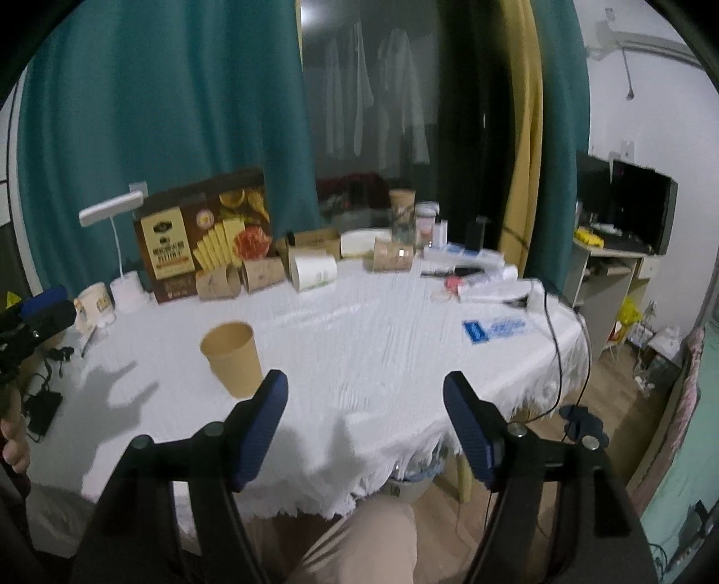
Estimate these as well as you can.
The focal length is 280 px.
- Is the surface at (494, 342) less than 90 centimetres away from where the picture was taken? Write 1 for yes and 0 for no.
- 1
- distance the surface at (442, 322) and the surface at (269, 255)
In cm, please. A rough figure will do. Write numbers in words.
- forty-one centimetres
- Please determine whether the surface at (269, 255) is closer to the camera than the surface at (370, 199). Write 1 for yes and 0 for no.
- 1
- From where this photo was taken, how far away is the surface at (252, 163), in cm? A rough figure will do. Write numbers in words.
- sixty centimetres
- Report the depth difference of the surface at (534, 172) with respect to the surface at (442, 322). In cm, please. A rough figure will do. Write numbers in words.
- thirty-six centimetres
